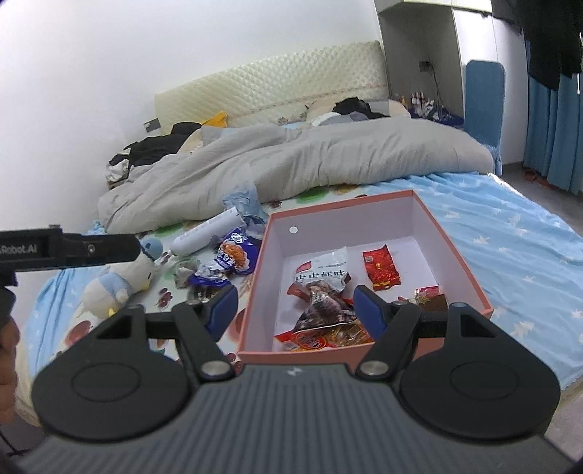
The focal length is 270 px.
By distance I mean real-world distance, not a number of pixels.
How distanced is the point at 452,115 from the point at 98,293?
2.139 m

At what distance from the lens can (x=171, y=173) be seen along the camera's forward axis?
0.895 meters

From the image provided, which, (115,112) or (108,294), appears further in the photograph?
(115,112)

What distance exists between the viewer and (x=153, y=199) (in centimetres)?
84.3

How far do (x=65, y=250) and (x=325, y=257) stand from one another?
0.430 m

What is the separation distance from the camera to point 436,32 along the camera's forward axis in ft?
4.446

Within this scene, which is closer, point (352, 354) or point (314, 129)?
point (352, 354)

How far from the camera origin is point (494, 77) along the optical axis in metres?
1.060

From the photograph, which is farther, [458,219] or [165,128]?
[165,128]

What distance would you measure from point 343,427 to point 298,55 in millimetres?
2061

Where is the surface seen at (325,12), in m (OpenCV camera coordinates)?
(0.215, -1.581, 1.539)

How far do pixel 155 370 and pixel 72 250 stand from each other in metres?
0.110

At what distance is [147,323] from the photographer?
0.077 metres

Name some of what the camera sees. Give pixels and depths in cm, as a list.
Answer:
- pink box (430, 215): 43.2 cm
- small red packet (379, 268): 49.2 cm

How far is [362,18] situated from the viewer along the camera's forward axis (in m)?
1.553

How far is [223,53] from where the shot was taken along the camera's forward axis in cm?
170.0

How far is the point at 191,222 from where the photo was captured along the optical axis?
873 mm

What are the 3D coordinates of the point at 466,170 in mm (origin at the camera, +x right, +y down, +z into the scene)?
(543, -174, 729)
